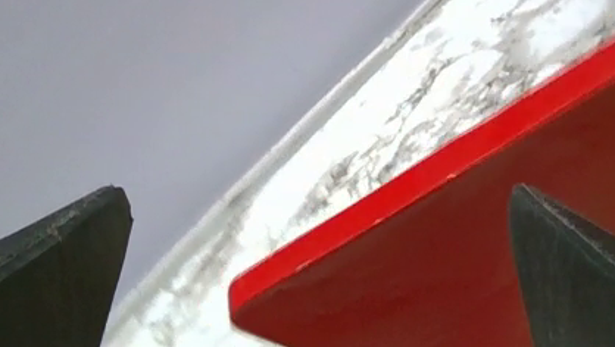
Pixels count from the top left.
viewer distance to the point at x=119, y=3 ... 0.608 m
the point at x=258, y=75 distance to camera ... 0.718 m
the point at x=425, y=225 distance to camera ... 0.195 m
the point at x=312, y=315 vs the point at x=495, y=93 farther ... the point at x=495, y=93
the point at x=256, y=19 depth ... 0.684 m
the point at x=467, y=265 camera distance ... 0.213 m
